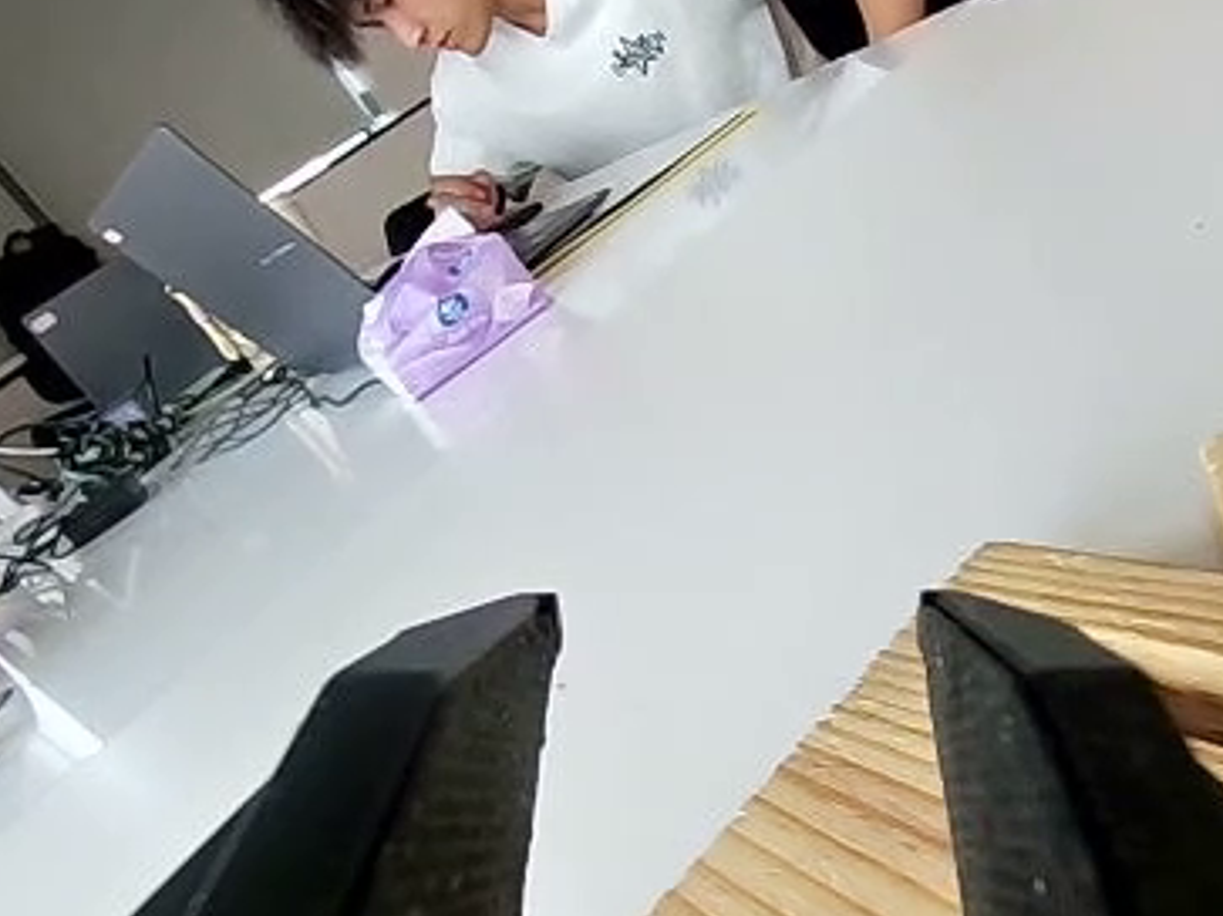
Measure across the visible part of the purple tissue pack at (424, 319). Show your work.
True span ~ 12.3 cm
Opposite edges: (368, 362), (514, 253)
Apparent span = sqrt((514 - 368)**2 + (362 - 253)**2) = 182 px
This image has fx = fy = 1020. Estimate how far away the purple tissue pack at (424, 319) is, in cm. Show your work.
Depth = focal length * true span / apparent span = 1020 * 12.3 / 182 = 68.9 cm
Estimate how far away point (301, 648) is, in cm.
41.3
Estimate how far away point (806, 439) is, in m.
0.315
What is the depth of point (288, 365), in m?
1.015
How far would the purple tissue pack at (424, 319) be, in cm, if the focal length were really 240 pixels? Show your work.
Depth = focal length * true span / apparent span = 240 * 12.3 / 182 = 16.2 cm
